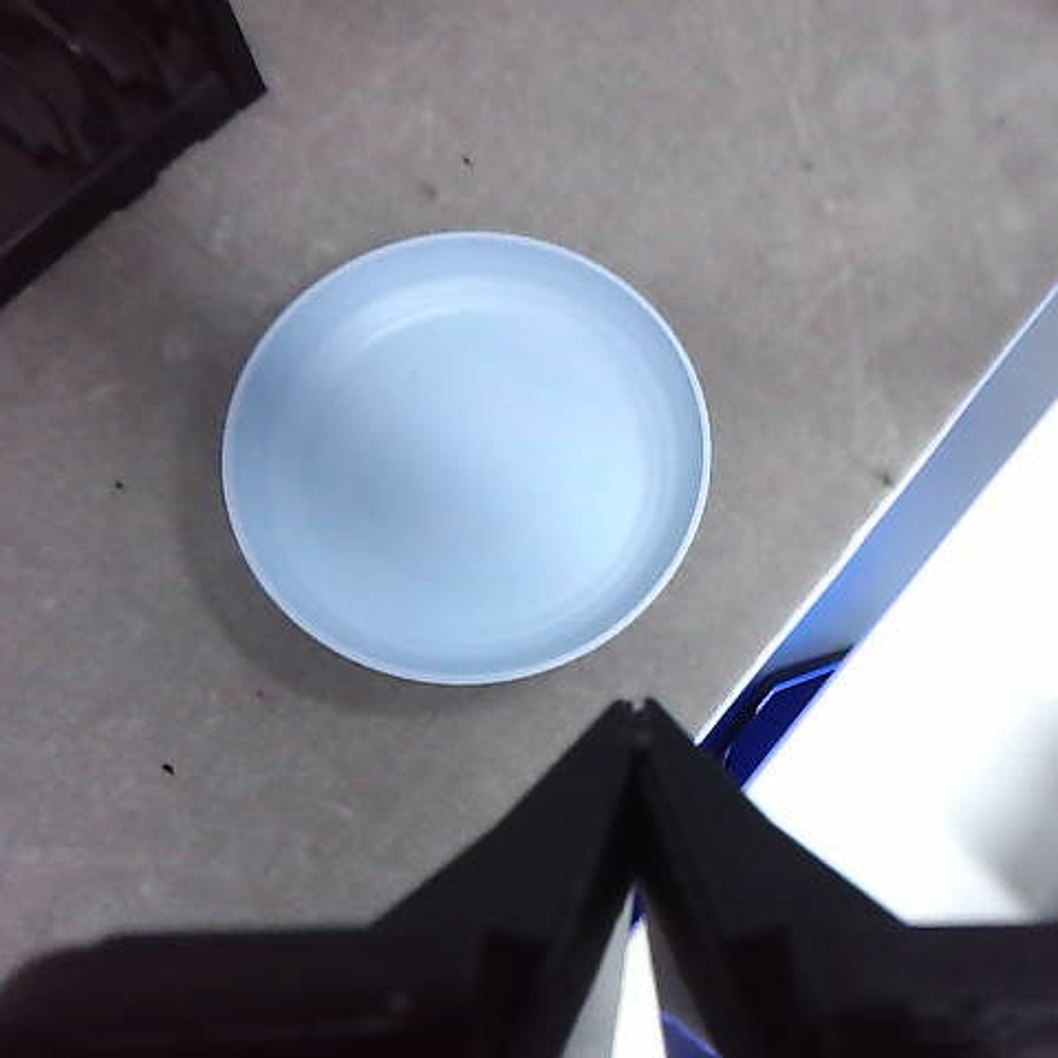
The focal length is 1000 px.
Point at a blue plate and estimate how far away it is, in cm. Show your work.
Position in the image: (468, 457)
Endpoints: (223, 458), (708, 458)
Size in pixels = 708 - 223 = 485 px
True size ≈ 19.8 cm
Depth = focal length · true size / size in pixels = 1000 · 19.8 / 485 = 40.8 cm
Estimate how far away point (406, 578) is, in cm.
41.2
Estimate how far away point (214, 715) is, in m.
0.401
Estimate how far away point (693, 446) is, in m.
0.424
